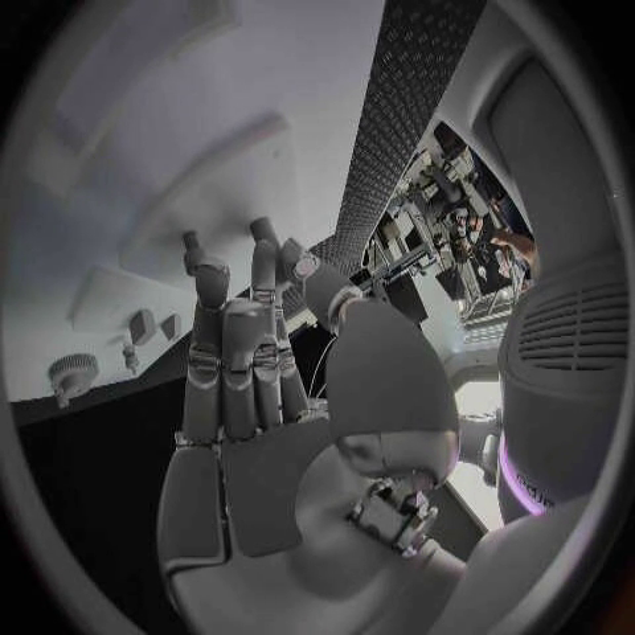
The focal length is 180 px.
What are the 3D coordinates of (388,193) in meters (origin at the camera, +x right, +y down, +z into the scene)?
(0.103, -0.135, 0.209)

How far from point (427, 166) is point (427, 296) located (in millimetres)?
1733

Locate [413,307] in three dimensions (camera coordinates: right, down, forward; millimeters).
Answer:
(697, -50, 1116)

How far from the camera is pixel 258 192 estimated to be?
0.323 feet

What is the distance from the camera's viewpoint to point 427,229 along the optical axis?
88.40 inches

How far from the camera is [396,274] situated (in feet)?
3.827

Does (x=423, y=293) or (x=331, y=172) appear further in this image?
(x=423, y=293)

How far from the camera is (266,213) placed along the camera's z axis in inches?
4.73

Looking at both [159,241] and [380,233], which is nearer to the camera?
[159,241]

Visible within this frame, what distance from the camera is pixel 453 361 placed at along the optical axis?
8.726 ft

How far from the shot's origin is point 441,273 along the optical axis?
8.068 feet

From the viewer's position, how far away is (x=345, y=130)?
0.290 feet

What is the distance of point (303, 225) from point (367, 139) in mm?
87

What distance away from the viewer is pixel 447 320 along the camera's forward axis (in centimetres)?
264.3

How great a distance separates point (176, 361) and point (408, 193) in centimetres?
249.7

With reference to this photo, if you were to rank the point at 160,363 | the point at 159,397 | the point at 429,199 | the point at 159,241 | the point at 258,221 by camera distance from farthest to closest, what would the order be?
the point at 429,199
the point at 159,397
the point at 160,363
the point at 258,221
the point at 159,241

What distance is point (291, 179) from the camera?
4.13 inches

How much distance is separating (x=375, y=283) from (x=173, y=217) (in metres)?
1.139

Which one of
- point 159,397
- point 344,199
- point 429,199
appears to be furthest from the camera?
point 429,199

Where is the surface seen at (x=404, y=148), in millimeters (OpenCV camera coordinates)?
(90, -134, 132)

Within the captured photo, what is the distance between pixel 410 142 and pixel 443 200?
2253mm

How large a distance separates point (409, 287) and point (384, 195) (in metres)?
1.105
